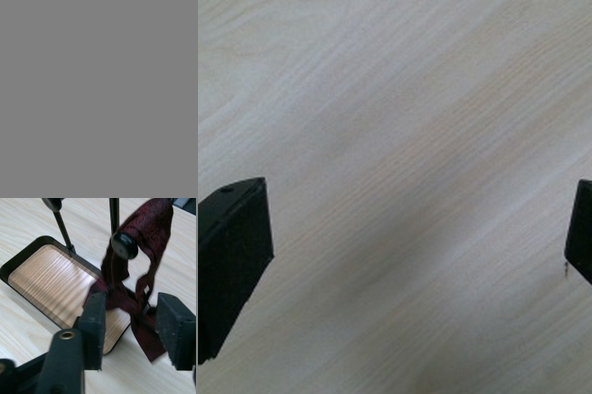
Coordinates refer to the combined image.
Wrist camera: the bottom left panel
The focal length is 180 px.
The real width of the round peg knob at pixel 125,245 is roughly 0.014 m.
From the lens, the round peg knob at pixel 125,245 is about 0.076 m away.
